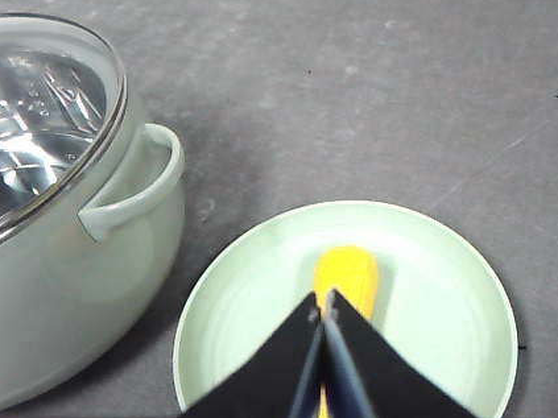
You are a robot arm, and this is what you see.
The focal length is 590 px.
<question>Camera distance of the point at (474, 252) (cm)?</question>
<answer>The distance between the lens and the point at (474, 252) is 36.6 centimeters.</answer>
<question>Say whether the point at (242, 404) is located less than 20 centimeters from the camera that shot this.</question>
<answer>yes</answer>
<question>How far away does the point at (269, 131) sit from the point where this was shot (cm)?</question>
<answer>From the lens, the point at (269, 131) is about 51.8 centimeters away.</answer>
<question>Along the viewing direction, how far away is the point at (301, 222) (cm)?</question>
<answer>Along the camera's viewing axis, the point at (301, 222) is 41.6 centimeters out.</answer>
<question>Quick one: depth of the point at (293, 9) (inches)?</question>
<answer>From where the picture was taken, the point at (293, 9) is about 25.4 inches away.</answer>
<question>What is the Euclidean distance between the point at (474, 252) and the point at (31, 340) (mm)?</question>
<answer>A straight line from the point at (474, 252) to the point at (31, 340) would be 258 millimeters long.</answer>
